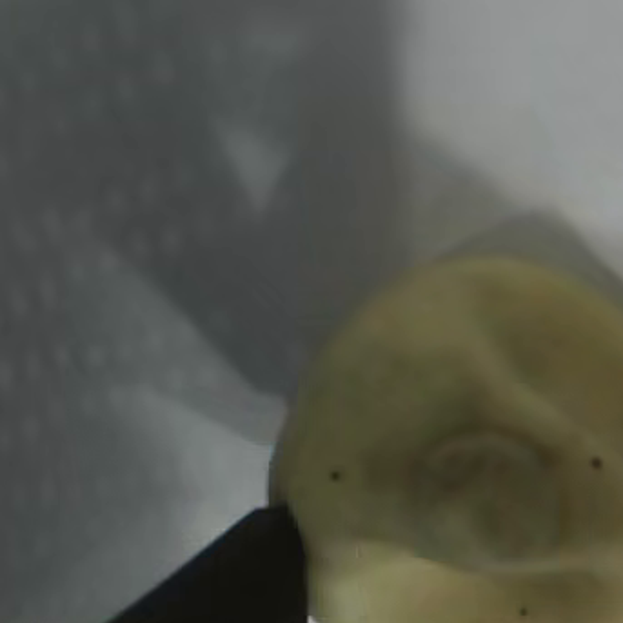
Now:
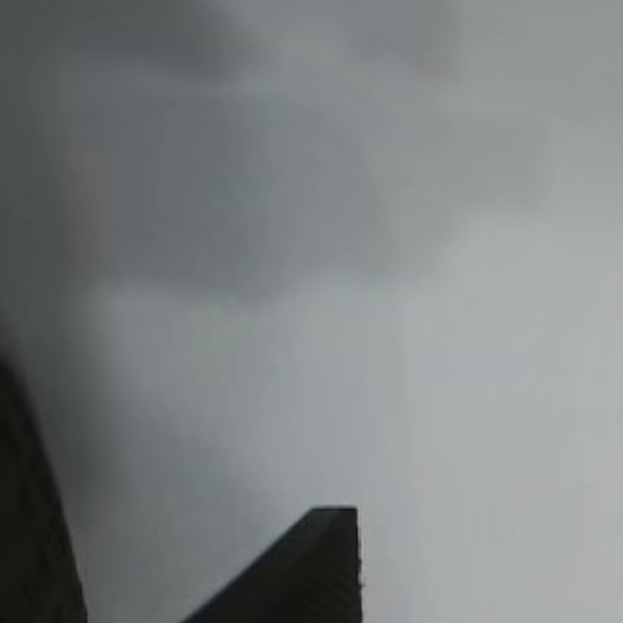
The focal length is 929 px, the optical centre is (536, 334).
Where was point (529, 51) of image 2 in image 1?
out of view
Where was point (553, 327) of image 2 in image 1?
out of view
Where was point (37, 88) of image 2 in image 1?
out of view
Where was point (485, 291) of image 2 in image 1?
[515, 59]
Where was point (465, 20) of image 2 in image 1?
out of view
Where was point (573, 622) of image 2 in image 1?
out of view
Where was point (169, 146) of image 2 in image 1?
out of view
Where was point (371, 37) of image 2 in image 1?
out of view
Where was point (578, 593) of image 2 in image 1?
out of view
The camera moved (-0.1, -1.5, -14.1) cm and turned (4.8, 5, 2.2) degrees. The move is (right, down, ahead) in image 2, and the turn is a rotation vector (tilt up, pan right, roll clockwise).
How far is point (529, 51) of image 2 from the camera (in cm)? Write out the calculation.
Match in image 1: out of view, so can't triangulate
Depth by eye ≈ 26.6 cm
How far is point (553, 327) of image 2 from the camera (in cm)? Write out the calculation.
Match in image 1: out of view, so can't triangulate
Depth by eye ≈ 27.6 cm
